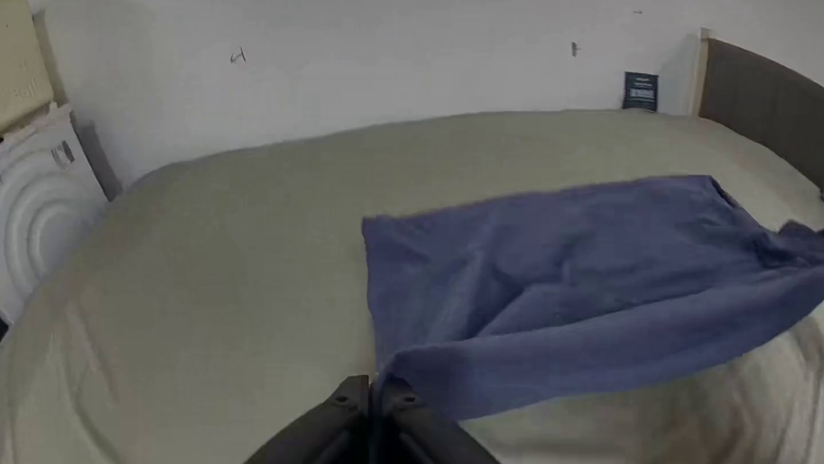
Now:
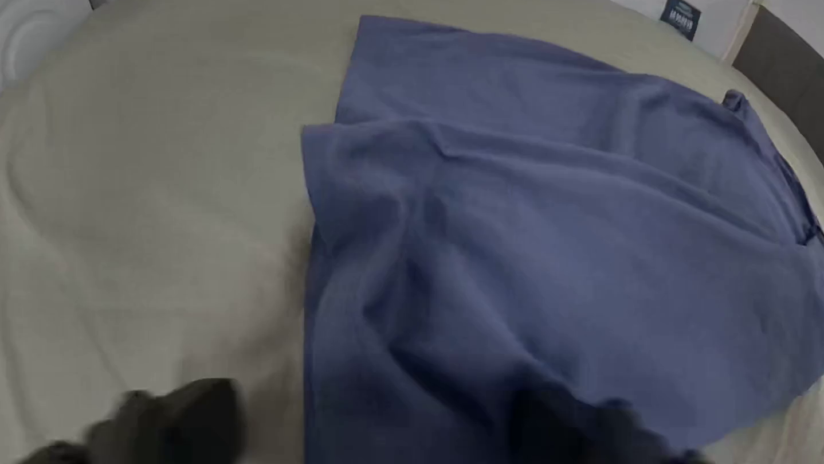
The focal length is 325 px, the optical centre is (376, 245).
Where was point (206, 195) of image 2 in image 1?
out of view
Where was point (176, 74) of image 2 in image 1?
[215, 356]
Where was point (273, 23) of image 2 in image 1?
[282, 287]
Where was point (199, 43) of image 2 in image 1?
[223, 311]
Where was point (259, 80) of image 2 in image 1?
[287, 378]
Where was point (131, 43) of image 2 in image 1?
[159, 287]
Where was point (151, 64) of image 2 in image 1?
[188, 333]
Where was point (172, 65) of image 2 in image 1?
[208, 341]
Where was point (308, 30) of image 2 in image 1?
[313, 302]
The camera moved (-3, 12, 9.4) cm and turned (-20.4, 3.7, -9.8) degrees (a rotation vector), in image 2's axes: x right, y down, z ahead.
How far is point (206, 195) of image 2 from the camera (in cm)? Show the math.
Same point in image 1: out of view, so can't triangulate
Depth by eye ≈ 14.5 cm
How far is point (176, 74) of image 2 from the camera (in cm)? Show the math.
Same point in image 1: (215, 356)
Lens distortion: too large to triangulate
Depth by eye ≈ 21.8 cm
